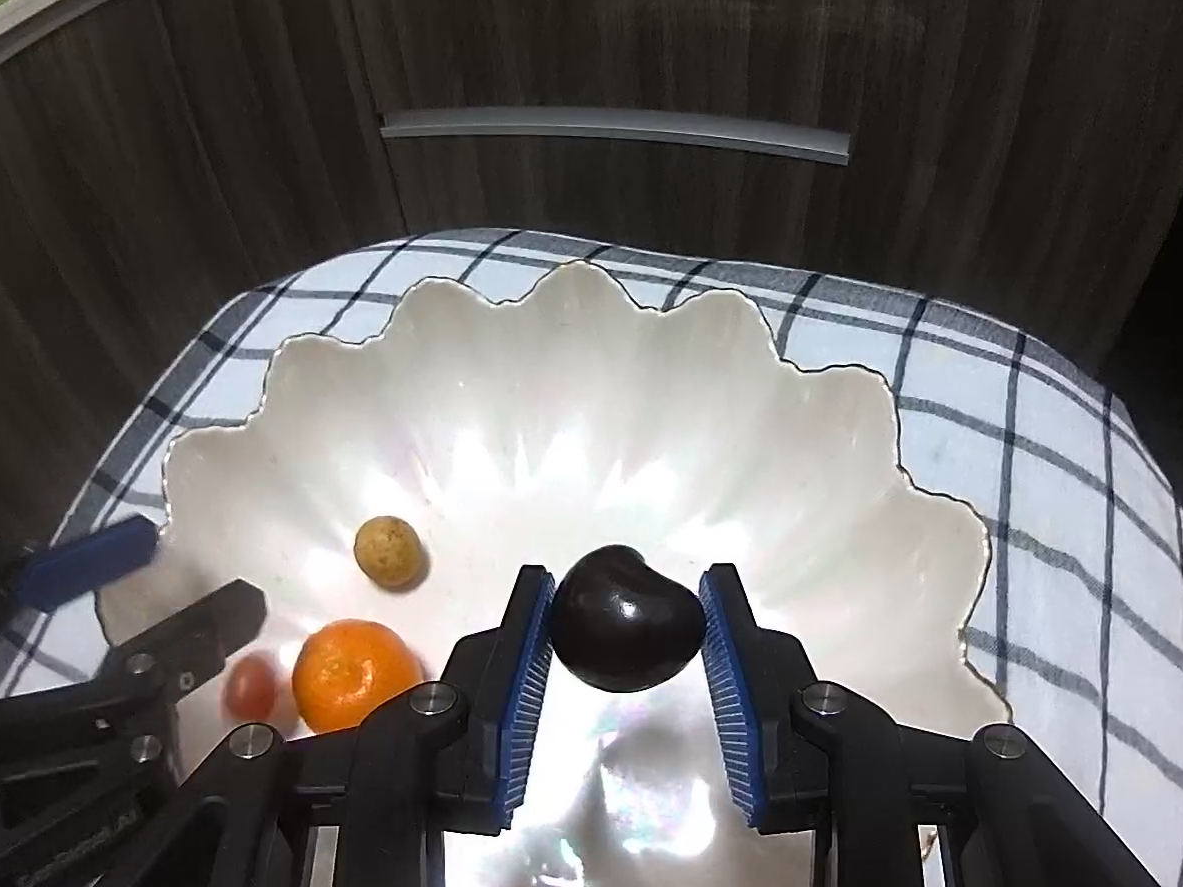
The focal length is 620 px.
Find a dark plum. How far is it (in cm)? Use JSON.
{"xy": [628, 618], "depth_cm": 10.5}
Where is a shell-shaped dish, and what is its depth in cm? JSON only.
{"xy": [578, 368], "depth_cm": 24.7}
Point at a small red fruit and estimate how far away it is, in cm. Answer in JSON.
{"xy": [250, 685], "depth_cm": 17.5}
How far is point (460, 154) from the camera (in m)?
0.715
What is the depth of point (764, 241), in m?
0.714
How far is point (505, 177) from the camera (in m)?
0.729
